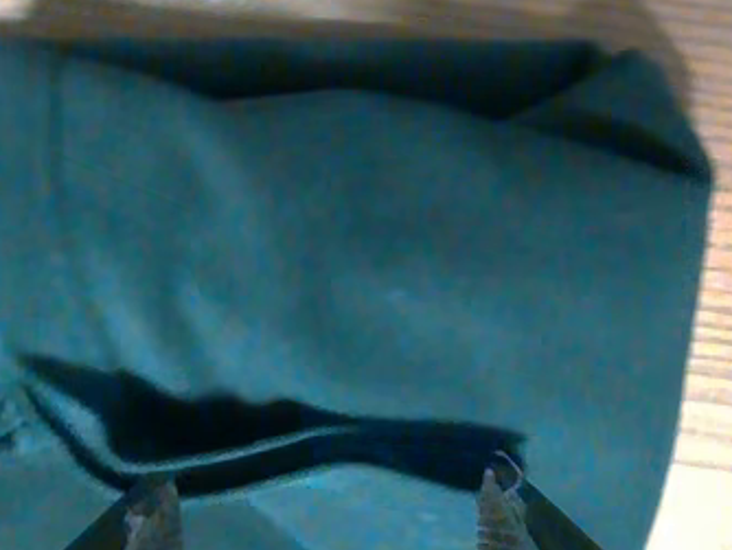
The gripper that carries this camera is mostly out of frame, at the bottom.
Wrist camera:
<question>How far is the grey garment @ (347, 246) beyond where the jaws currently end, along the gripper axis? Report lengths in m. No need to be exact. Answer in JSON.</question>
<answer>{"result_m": 0.07}</answer>
